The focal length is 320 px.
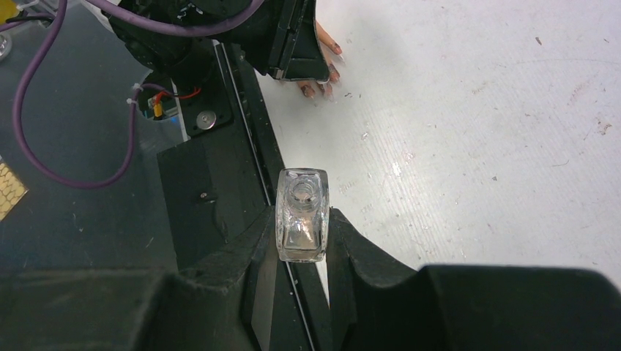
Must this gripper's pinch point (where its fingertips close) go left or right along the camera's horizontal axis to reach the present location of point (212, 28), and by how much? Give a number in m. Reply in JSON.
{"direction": "left", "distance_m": 0.068}

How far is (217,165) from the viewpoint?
0.424 m

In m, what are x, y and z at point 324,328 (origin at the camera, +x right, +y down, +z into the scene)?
(0.018, 0.170, 0.350)

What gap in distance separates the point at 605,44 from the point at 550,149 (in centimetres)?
14.7

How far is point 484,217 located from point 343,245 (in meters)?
0.309

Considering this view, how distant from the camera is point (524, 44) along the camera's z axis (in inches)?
15.20

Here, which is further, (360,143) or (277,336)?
(360,143)

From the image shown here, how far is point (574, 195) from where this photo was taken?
1.089 feet

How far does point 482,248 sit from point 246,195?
279 millimetres

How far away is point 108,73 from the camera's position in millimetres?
511

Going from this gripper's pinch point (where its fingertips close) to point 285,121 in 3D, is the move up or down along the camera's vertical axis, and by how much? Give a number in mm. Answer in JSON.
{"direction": "up", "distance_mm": 89}

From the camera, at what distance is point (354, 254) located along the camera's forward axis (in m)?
0.088

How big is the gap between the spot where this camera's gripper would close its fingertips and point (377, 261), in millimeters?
70

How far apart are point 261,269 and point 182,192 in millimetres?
372

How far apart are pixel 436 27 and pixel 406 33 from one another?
4.0 cm

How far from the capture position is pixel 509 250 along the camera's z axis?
0.331m

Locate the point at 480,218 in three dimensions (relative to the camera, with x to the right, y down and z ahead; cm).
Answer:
(18.8, 4.7, 34.5)

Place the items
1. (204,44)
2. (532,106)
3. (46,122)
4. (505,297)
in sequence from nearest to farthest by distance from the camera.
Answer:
(505,297) → (532,106) → (204,44) → (46,122)

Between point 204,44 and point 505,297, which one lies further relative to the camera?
point 204,44

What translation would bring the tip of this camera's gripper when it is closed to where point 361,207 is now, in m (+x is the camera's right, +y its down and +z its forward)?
(0.065, 0.020, 0.225)

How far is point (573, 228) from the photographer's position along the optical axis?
1.063 feet

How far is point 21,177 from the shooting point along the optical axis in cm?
49.1

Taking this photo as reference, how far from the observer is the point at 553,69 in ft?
1.217

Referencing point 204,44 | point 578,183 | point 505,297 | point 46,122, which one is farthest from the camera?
point 46,122

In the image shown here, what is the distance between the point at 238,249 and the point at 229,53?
444mm

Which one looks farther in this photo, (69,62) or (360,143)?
(69,62)

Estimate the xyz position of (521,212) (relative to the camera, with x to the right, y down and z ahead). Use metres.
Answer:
(0.229, 0.040, 0.338)
